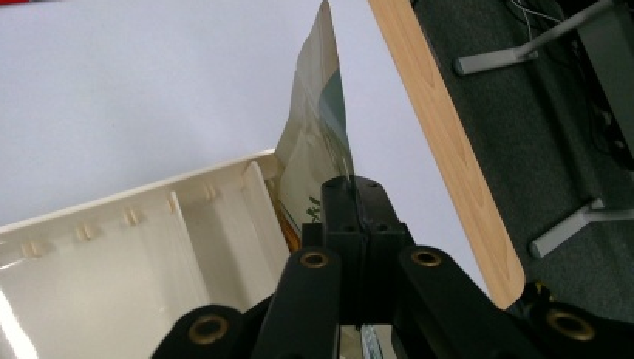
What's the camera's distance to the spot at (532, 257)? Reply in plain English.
About 1285 millimeters from the camera.
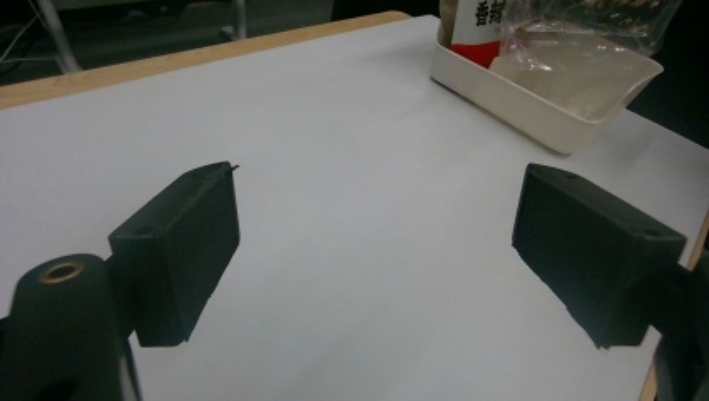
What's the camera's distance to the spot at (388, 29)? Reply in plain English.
About 607 millimeters from the camera.
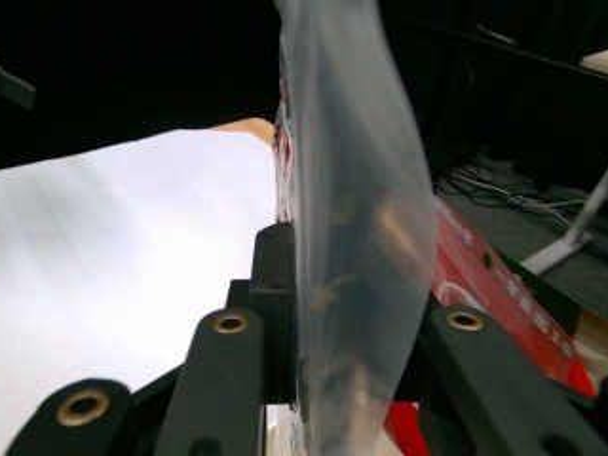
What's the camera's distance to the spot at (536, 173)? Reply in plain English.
About 2007 millimeters from the camera.
